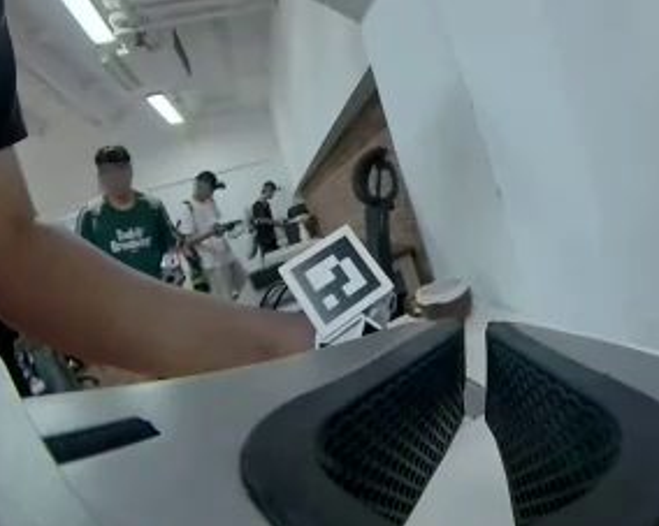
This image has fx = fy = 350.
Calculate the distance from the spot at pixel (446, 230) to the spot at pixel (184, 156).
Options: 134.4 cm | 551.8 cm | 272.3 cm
551.8 cm
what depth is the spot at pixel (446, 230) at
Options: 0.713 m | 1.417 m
0.713 m
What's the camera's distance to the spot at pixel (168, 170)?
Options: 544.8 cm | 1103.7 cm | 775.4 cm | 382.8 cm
544.8 cm
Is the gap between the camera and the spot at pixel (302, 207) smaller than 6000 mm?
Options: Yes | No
Yes
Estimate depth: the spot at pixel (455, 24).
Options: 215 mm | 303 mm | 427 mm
427 mm
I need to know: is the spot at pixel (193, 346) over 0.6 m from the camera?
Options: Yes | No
No
